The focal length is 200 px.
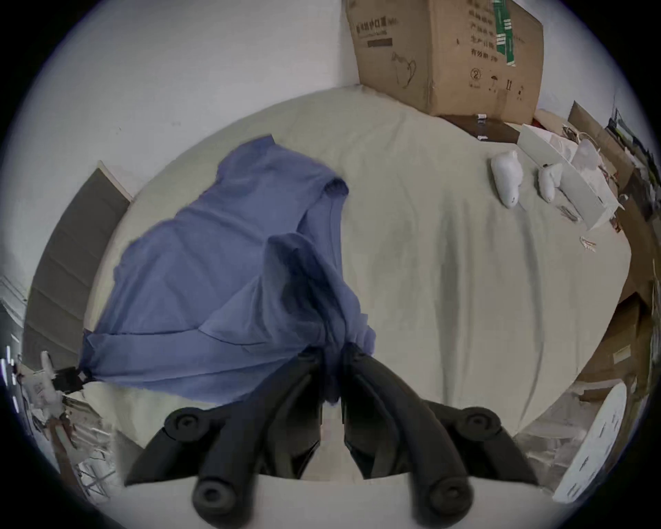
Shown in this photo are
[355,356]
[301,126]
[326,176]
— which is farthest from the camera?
[301,126]

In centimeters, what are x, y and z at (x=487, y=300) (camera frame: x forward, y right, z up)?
(15.3, 15.7, -3.5)

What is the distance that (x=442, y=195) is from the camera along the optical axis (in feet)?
0.74

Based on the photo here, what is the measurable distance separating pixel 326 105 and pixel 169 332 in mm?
710

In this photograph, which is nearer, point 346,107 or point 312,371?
point 312,371

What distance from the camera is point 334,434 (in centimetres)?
12.8

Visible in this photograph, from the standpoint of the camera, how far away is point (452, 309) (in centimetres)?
15.8

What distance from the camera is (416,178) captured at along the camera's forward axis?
0.25 metres

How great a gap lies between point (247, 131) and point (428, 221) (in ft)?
2.17

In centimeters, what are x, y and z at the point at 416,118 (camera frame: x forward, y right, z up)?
(36.2, 21.2, 36.0)

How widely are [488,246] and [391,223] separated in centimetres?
12.3

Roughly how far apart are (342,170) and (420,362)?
0.914 feet

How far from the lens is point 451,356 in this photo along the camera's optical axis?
13.9 centimetres

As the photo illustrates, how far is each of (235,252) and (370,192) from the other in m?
0.20

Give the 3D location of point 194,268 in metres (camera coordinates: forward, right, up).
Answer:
(0.239, -0.196, -0.005)

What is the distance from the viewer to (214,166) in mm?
441

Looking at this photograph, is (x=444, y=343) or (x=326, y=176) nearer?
(x=444, y=343)

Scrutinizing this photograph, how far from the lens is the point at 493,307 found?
0.15 metres

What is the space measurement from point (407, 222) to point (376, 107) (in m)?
0.44

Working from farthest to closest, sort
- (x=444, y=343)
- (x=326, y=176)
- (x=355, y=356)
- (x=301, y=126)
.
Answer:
(x=301, y=126)
(x=326, y=176)
(x=444, y=343)
(x=355, y=356)

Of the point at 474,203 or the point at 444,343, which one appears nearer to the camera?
the point at 444,343

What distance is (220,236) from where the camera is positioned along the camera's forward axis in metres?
0.26

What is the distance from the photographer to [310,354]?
8.9 centimetres
